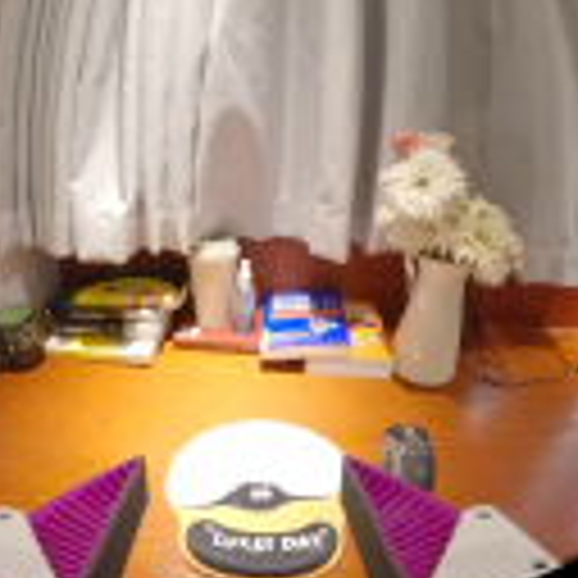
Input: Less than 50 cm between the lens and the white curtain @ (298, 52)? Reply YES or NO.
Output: NO
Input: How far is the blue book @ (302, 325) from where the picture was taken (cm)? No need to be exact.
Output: 69
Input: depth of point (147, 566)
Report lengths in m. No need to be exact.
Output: 0.32
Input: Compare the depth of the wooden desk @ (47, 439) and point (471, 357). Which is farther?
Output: point (471, 357)
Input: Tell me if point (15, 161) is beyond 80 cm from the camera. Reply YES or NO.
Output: NO
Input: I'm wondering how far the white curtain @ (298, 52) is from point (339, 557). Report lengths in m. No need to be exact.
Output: 0.76
